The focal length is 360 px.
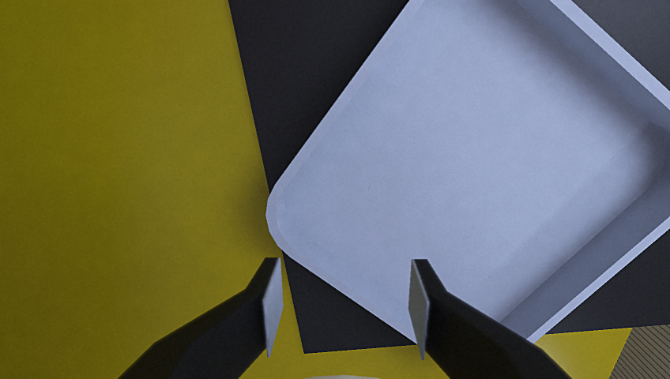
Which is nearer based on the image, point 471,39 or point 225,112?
point 471,39

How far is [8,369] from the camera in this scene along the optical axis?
1.125ft

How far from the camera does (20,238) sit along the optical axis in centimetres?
29.8

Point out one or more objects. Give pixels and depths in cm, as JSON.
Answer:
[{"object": "tray", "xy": [483, 164], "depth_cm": 25.2}]

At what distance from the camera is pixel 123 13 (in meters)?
0.24

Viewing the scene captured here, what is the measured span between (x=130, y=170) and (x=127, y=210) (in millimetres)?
33

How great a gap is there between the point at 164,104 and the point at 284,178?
0.350 ft

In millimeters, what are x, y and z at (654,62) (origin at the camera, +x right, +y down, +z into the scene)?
(203, -80, 229)

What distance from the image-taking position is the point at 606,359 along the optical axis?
300mm

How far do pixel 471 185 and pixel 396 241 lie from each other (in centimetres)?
6.8

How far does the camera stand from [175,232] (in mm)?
288

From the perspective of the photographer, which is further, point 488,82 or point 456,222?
point 456,222

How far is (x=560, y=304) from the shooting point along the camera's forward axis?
25.2 centimetres

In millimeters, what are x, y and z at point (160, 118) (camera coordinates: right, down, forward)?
(-126, -51, 261)

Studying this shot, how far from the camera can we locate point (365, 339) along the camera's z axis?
30.6 cm

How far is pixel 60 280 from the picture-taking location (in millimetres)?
309

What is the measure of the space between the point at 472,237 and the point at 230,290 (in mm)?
199
